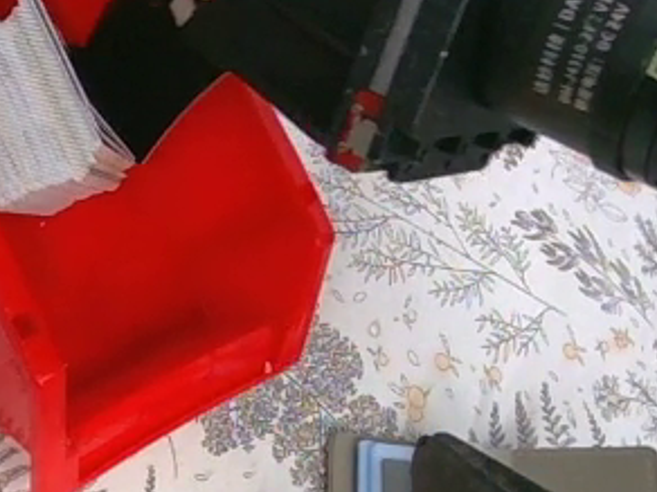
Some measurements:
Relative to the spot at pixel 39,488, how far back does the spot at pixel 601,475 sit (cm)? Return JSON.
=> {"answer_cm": 14}
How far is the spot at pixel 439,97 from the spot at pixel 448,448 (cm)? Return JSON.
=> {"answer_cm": 11}
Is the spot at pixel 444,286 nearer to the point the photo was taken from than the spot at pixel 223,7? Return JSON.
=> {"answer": false}
